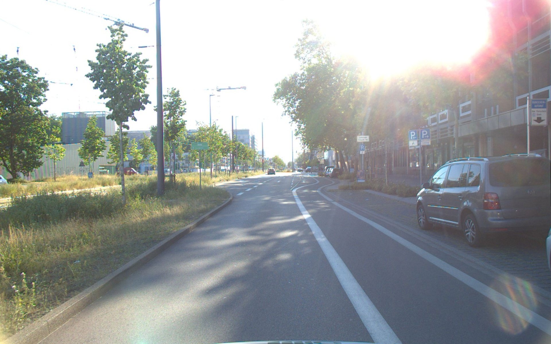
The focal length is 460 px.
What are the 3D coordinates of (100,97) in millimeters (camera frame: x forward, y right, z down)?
(15218, -5914, -2253)

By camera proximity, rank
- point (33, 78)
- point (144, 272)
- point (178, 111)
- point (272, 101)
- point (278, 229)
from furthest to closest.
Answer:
point (33, 78) > point (272, 101) > point (178, 111) > point (278, 229) > point (144, 272)

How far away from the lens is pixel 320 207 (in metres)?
18.9

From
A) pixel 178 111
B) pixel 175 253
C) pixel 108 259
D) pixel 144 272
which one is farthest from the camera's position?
pixel 178 111

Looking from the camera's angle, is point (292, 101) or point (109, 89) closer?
point (109, 89)

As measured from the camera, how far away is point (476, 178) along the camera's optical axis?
9152 mm

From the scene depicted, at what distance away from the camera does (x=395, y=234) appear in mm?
11095

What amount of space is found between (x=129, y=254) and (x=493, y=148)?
28.3 metres

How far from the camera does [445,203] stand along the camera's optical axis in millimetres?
10295

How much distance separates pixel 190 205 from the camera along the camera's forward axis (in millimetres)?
17424

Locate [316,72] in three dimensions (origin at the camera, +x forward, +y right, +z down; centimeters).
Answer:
(4831, 385, -961)

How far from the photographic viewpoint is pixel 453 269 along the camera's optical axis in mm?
7330

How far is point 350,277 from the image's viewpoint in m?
6.72

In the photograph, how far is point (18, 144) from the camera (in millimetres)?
61344

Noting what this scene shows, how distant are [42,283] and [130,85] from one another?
32.7ft

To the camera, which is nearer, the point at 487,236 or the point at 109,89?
the point at 487,236

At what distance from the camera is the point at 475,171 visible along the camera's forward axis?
30.4 ft

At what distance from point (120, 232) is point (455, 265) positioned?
7.04 meters

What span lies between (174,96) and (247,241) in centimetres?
1810

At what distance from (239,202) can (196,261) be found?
46.1 feet

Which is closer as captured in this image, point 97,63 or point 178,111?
point 97,63

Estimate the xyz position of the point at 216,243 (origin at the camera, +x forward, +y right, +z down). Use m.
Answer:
(9.66, -1.32, 1.48)

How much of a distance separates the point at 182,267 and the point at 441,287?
3873mm
